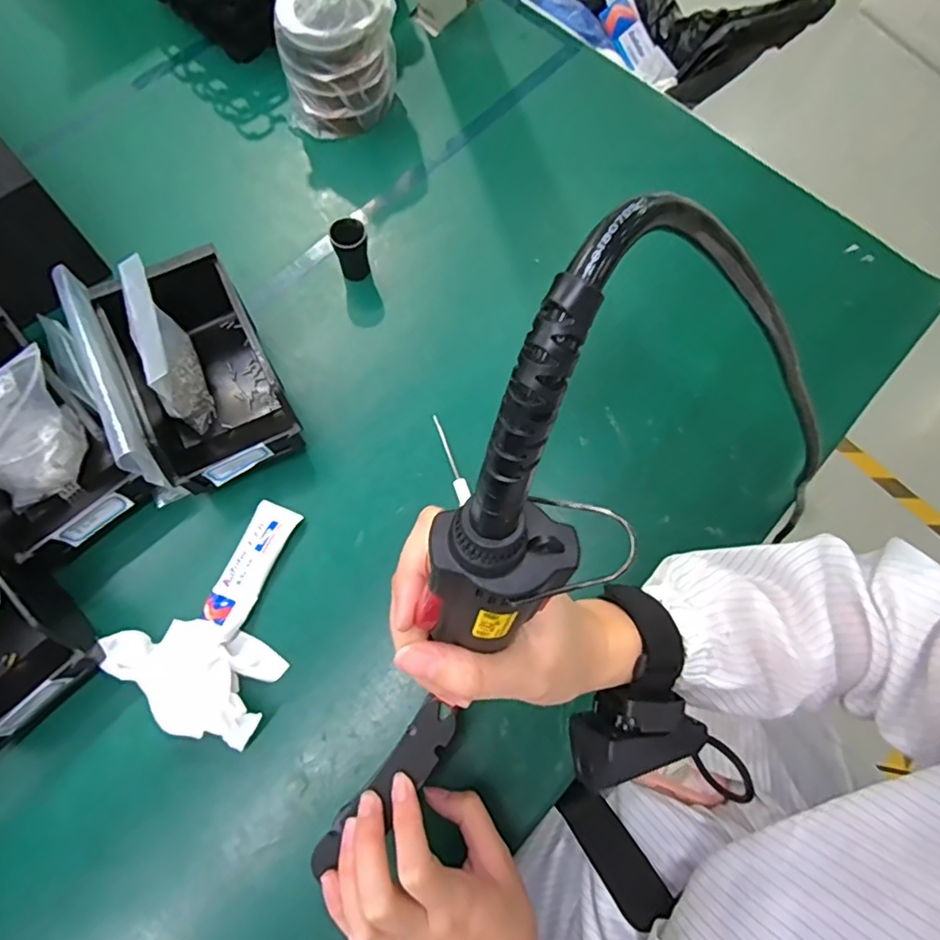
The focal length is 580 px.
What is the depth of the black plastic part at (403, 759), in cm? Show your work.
Edges: (448, 707), (317, 881)
True span: about 12.4 cm
Span in pixels = sqrt((448 - 317)^2 + (881 - 707)^2) = 218 px
Distance from the camera = focal length * true span / span in pixels = 580 * 12.4 / 218 = 33.0 cm
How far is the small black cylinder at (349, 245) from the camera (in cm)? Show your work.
Edges: (343, 217), (361, 281)
True span: about 5.9 cm
Span in pixels = sqrt((361 - 343)^2 + (281 - 217)^2) = 66 px
Distance from the camera = focal length * true span / span in pixels = 580 * 5.9 / 66 = 51.8 cm
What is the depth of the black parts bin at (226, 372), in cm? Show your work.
Edges: (155, 265), (240, 476)
True span: about 18.5 cm
Span in pixels = sqrt((240 - 155)^2 + (476 - 265)^2) = 227 px
Distance from the camera = focal length * true span / span in pixels = 580 * 18.5 / 227 = 47.3 cm
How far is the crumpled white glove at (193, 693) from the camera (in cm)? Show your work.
Edges: (100, 668), (288, 668)
True span: about 13.7 cm
Span in pixels = 288 - 100 = 188 px
Distance from the camera = focal length * true span / span in pixels = 580 * 13.7 / 188 = 42.3 cm
